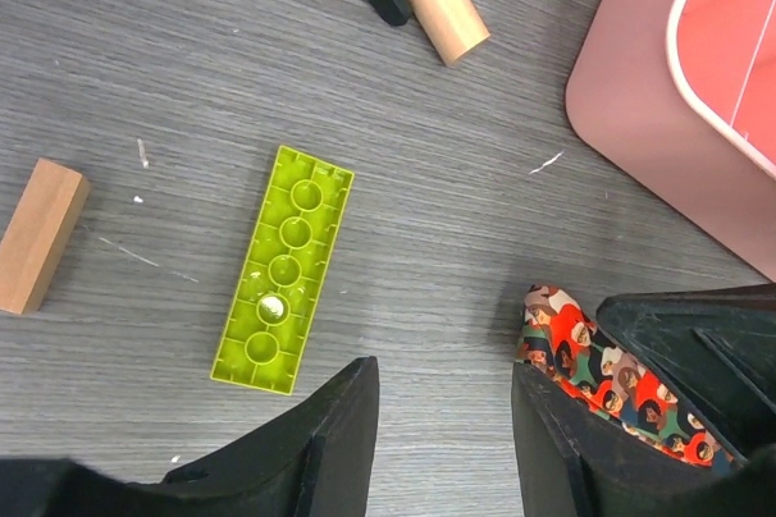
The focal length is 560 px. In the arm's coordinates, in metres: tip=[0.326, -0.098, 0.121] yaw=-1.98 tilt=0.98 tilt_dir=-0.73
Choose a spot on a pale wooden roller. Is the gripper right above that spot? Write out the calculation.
Pale wooden roller: at (461, 23)
Spot straight below the gripper: (339, 351)
Error right in the image ~ 0.044 m
Error up in the image ~ 0.144 m
Image right, in the arm's axes = (cos(yaw), sin(yaw)) = (cos(-1.98), sin(-1.98)) = (-0.398, -0.917)
Image up, in the arm's axes = (-sin(yaw), cos(yaw)) = (0.917, -0.398)
Move = error right * image right + error up * image up = 0.044 * (-0.398, -0.917) + 0.144 * (0.917, -0.398) = (0.115, -0.098) m
Target = tip + move = (0.326, -0.098) + (0.115, -0.098) = (0.441, -0.196) m
Length of the move = sqrt(0.115**2 + (-0.098)**2) = 0.151 m
Lined up (within 0.02 m)? 0.151 >= 0.02, so no
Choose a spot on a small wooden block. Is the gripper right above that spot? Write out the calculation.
Small wooden block: at (58, 187)
Spot straight below the gripper: (339, 351)
Error right in the image ~ -0.101 m
Error up in the image ~ 0.057 m
Image right, in the arm's axes = (cos(yaw), sin(yaw)) = (cos(-1.98), sin(-1.98)) = (-0.398, -0.917)
Image up, in the arm's axes = (-sin(yaw), cos(yaw)) = (0.917, -0.398)
Move = error right * image right + error up * image up = -0.101 * (-0.398, -0.917) + 0.057 * (0.917, -0.398) = (0.092, 0.070) m
Target = tip + move = (0.326, -0.098) + (0.092, 0.070) = (0.418, -0.028) m
Length of the move = sqrt(0.092**2 + 0.070**2) = 0.116 m
Lined up (within 0.02 m)? 0.116 >= 0.02, so no
